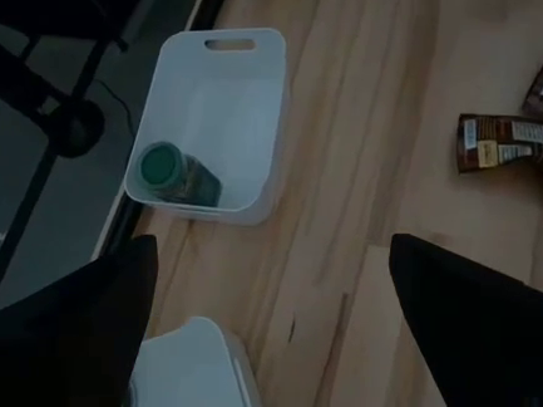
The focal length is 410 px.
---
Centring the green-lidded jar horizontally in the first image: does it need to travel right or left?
right
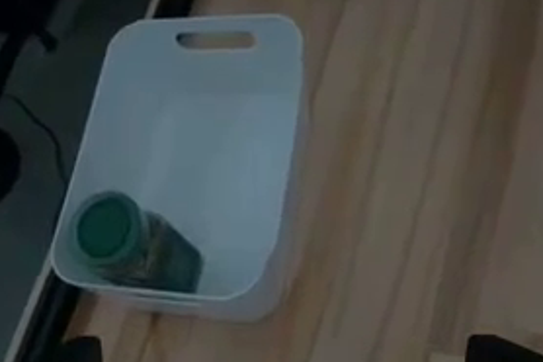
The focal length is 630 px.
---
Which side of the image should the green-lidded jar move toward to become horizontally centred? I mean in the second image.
right
